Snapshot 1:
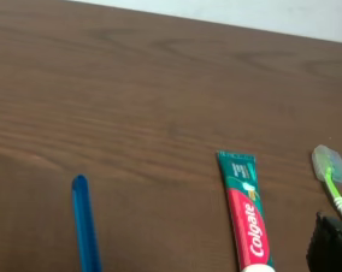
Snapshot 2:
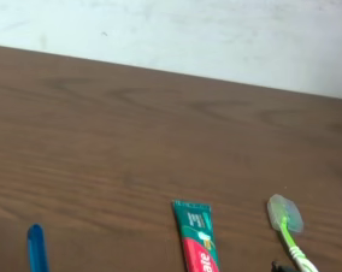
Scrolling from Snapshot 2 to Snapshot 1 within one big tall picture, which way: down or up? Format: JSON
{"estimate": "down"}

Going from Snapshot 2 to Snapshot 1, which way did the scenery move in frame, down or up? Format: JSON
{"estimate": "up"}

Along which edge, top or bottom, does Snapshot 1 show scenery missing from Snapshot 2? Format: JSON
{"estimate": "bottom"}

